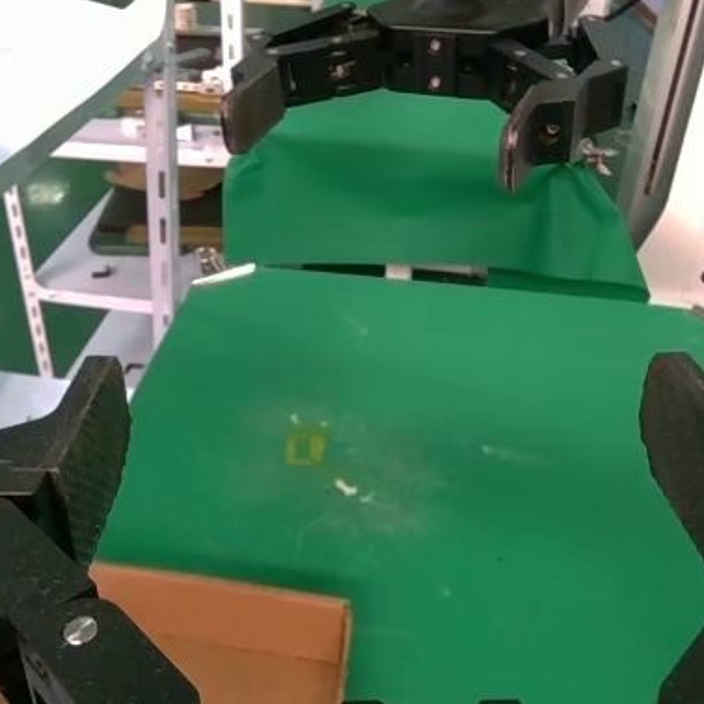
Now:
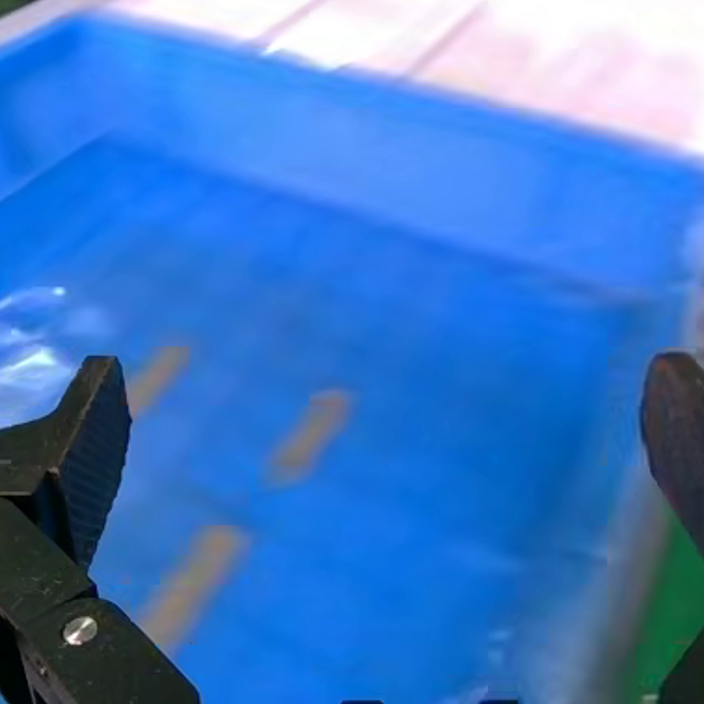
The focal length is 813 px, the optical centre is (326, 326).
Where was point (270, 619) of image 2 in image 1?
out of view
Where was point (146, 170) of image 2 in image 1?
out of view
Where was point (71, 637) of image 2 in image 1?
on the gripper
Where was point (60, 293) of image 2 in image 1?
out of view
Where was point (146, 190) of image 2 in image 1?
out of view
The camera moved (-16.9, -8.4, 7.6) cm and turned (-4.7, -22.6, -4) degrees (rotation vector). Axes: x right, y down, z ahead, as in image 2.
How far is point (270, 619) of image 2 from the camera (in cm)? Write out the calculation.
Same point in image 1: out of view, so can't triangulate
Depth by eye ≈ 24.8 cm
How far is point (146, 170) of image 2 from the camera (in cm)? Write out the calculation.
Same point in image 1: out of view, so can't triangulate
Depth by eye ≈ 44.0 cm
